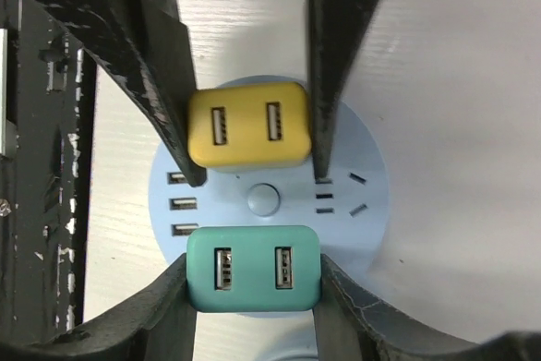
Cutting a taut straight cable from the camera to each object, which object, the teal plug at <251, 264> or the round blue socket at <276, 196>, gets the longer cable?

the round blue socket

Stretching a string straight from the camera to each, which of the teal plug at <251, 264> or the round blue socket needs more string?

the round blue socket

